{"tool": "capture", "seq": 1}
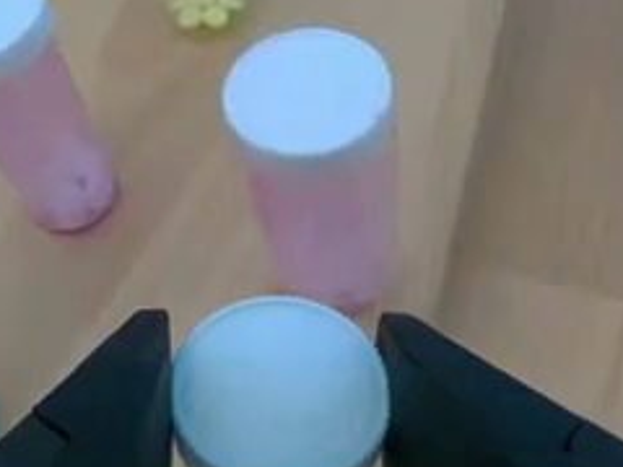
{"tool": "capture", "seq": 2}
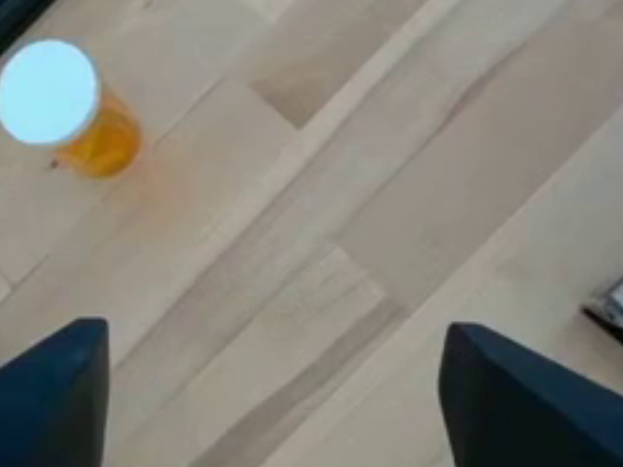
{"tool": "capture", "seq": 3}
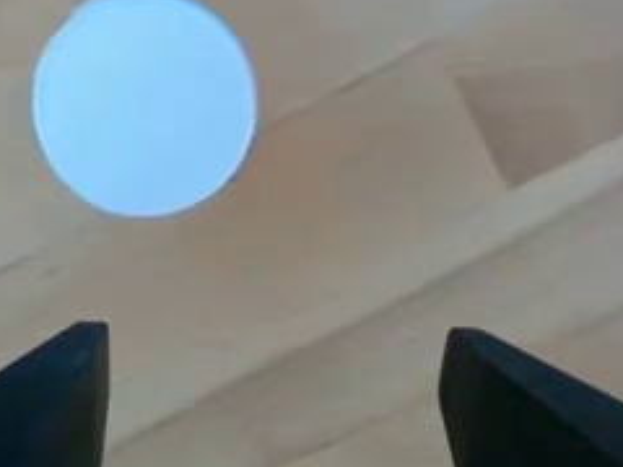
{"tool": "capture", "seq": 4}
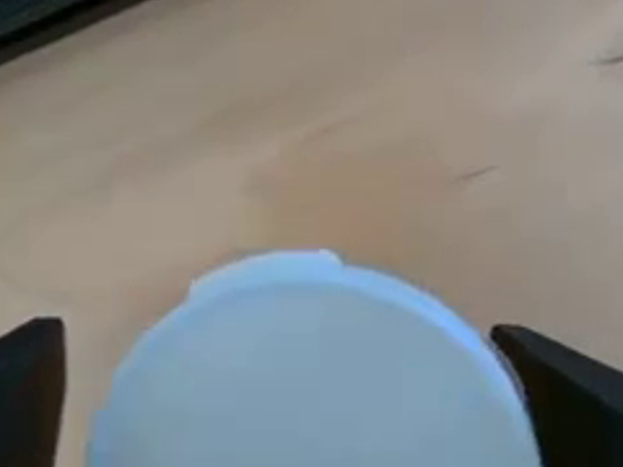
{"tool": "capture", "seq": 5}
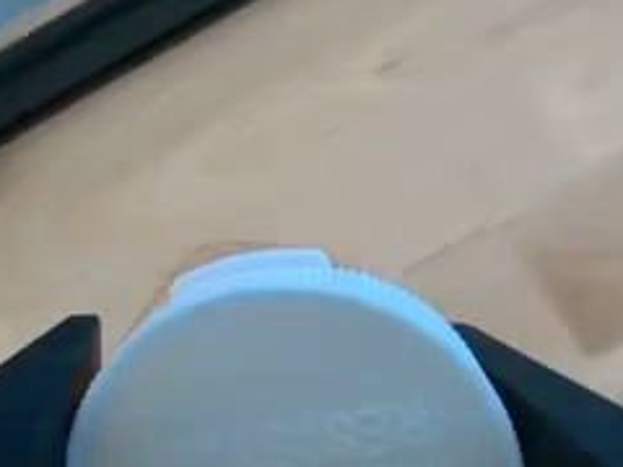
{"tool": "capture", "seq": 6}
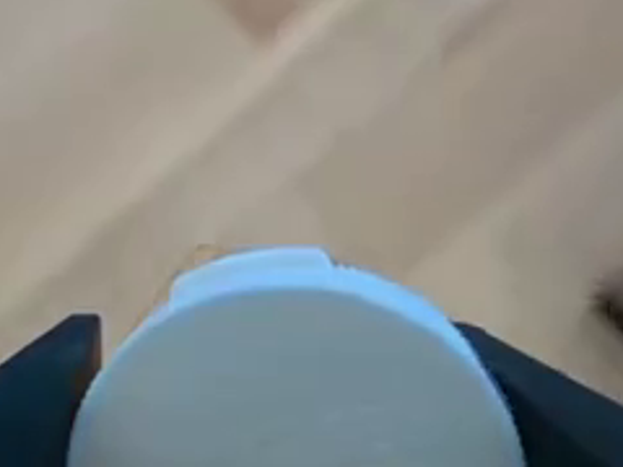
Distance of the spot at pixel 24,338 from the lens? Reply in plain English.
11.2 inches.
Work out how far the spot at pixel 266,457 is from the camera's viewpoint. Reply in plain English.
The spot at pixel 266,457 sits about 3.3 inches away.
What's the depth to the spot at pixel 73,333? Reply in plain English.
About 3.7 inches from the camera.
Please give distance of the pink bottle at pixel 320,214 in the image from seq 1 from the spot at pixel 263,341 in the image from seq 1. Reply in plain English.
It comes to 1.6 inches.
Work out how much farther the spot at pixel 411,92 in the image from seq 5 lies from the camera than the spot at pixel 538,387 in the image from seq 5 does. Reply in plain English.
About 6.9 inches.
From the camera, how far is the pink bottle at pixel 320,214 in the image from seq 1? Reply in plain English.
It's about 5.6 inches away.
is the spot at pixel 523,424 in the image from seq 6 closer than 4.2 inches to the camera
yes
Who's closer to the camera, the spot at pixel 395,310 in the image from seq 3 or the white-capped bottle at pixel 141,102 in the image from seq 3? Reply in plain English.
Looks like the white-capped bottle at pixel 141,102 in the image from seq 3.
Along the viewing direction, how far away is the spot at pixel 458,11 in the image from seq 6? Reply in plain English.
12.2 inches or so.
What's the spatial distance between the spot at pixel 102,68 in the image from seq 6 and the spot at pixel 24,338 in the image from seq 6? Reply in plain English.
My estimate is 4.0 inches.
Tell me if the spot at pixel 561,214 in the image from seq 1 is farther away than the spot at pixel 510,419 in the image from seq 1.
yes
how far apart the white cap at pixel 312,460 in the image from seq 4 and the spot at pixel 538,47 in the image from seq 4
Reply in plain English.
The distance is about 3.6 inches.
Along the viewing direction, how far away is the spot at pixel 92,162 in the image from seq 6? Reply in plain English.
11.6 inches from the camera.
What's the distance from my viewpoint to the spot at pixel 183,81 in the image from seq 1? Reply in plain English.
Looks like 8.6 inches.
